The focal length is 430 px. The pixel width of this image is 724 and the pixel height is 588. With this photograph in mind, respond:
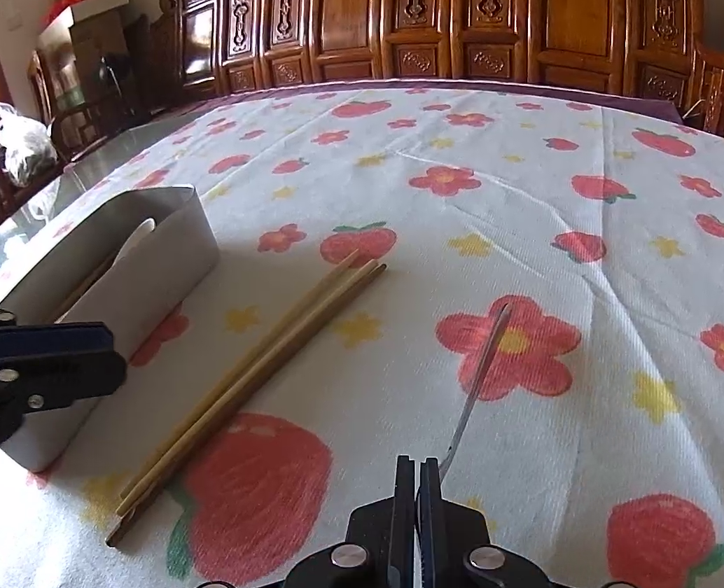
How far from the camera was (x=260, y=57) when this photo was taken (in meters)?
1.411

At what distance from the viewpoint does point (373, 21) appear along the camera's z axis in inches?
45.99

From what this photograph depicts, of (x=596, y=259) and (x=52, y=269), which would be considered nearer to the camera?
(x=596, y=259)

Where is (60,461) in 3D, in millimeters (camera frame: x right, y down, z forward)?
(-174, 83, 186)

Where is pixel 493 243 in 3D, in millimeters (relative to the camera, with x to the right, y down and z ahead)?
(81, -33, 260)

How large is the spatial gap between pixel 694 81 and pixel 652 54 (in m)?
0.133

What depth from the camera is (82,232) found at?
0.298 m

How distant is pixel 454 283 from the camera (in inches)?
9.26

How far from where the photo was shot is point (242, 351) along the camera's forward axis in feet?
0.732

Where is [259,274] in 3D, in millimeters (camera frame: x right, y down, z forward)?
(-67, -14, 276)

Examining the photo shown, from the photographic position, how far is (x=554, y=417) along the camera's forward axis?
0.523 feet

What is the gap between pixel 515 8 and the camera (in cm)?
95.8

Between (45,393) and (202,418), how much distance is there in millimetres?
86

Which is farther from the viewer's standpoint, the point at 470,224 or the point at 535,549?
the point at 470,224

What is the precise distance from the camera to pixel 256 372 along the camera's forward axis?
0.203 m

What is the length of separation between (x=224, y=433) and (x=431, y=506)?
12.3 centimetres

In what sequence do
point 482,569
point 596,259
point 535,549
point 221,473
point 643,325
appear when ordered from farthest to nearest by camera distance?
point 596,259 → point 643,325 → point 221,473 → point 535,549 → point 482,569

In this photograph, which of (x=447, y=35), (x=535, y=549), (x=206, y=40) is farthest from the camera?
(x=206, y=40)

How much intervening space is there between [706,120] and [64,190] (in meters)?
1.298

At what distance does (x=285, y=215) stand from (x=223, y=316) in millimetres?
115

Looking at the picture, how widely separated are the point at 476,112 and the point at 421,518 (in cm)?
49.2

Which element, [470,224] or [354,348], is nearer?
[354,348]

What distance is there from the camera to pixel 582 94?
3.005 ft
